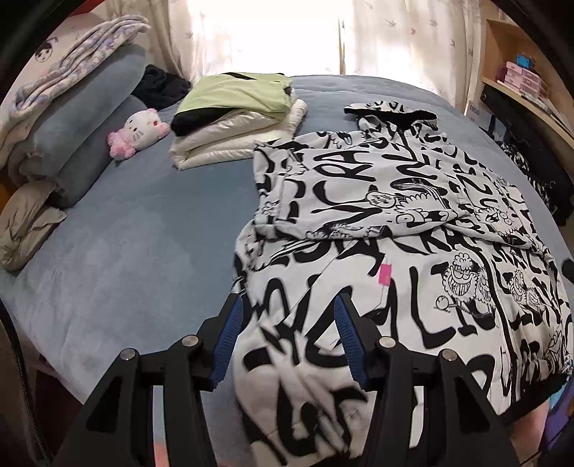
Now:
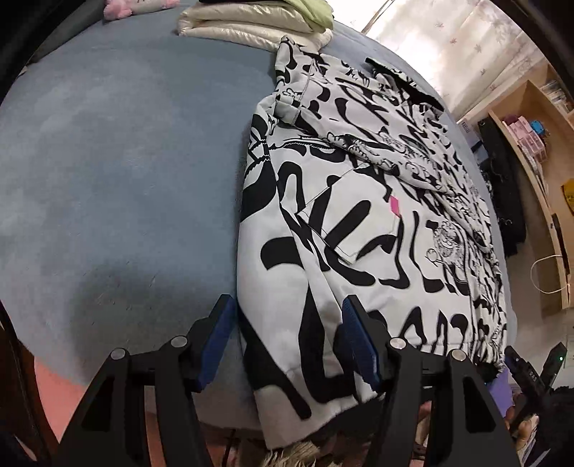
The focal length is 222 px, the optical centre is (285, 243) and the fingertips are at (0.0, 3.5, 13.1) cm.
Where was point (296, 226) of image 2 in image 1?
[272, 336]
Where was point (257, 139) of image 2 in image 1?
[235, 278]
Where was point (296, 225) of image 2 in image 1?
[271, 336]
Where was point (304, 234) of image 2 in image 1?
[280, 340]
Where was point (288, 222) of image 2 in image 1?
[265, 335]
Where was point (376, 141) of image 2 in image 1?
[360, 211]
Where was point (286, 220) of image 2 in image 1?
[264, 334]
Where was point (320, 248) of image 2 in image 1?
[301, 345]
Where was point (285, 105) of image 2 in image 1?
[262, 226]
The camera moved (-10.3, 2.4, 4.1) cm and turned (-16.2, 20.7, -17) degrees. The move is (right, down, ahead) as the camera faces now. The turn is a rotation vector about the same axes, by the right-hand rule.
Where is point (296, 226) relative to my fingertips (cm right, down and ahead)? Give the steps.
Same point in image 1: (272, 336)
Lens distortion: small
With the camera's turn undone = (272, 336) rotated by (16.2, -20.7, 17) degrees = (171, 254)
Shift in x = 171 - 296 = -125 px
Pixels from centre = 171 - 285 = -114 px
Depth = (focal length * move right - pixels from centre * move ahead) / shift = (222 * (-10.3) - (-114) * 4.1) / (-125) = (-2286.6 - (-467.4)) / (-125) = -1819.2 / (-125) = 14.6 cm
Right of the camera = (x - centre x) * depth / focal length = (296 - 285) * 14.6 / 222 = 0.7 cm
Down from the camera = (y - centre y) * depth / focal length = (226 - 243) * 14.6 / 222 = -1.1 cm
Offset = (right, down, depth) - fingertips = (0.7, -1.1, 14.6) - (0.0, 3.5, 13.1) = (0.7, -4.6, 1.5) cm
Would the fingertips close on that exact spot? no
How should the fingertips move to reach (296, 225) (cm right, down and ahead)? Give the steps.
Same point in image 1: (271, 336)
Lens distortion: small
With the camera's turn undone = (271, 336) rotated by (16.2, -20.7, 17) degrees = (170, 254)
Shift in x = 170 - 296 = -126 px
Pixels from centre = 170 - 285 = -115 px
Depth = (focal length * move right - pixels from centre * move ahead) / shift = (222 * (-10.3) - (-115) * 4.1) / (-126) = (-2286.6 - (-471.5)) / (-126) = -1815.1 / (-126) = 14.4 cm
Right of the camera = (x - centre x) * depth / focal length = (296 - 285) * 14.4 / 222 = 0.7 cm
Down from the camera = (y - centre y) * depth / focal length = (225 - 243) * 14.4 / 222 = -1.2 cm
Offset = (right, down, depth) - fingertips = (0.7, -1.2, 14.4) - (0.0, 3.5, 13.1) = (0.7, -4.7, 1.3) cm
Would the fingertips close on that exact spot? no
